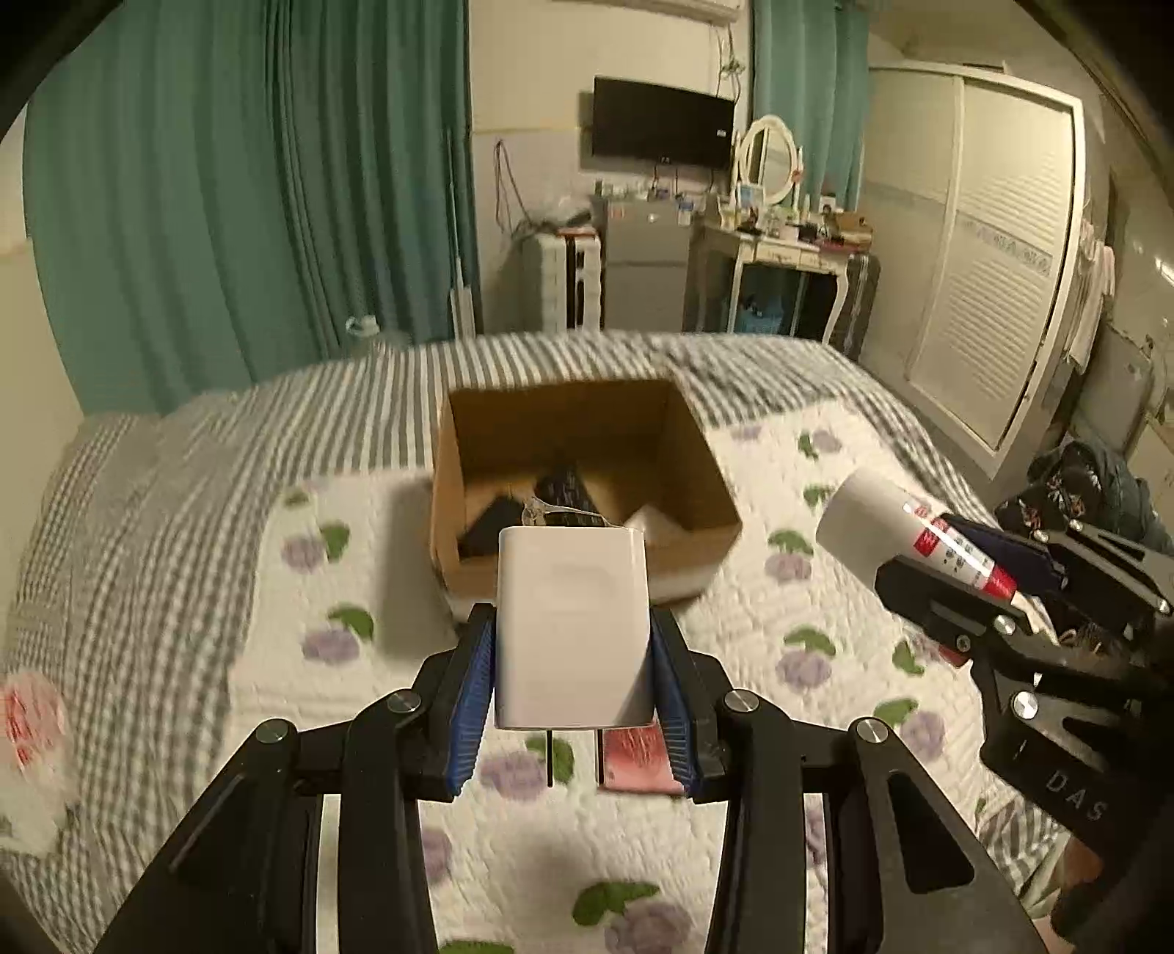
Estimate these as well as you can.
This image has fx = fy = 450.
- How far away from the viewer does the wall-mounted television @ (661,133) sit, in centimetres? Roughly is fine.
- 161 centimetres
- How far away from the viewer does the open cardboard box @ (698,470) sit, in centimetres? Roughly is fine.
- 38 centimetres
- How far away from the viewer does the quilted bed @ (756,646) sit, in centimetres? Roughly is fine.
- 35 centimetres
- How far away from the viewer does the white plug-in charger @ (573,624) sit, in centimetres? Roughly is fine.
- 11 centimetres
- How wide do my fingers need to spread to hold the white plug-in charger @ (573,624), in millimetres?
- 38 millimetres
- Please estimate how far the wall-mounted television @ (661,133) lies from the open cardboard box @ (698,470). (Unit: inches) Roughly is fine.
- 85 inches
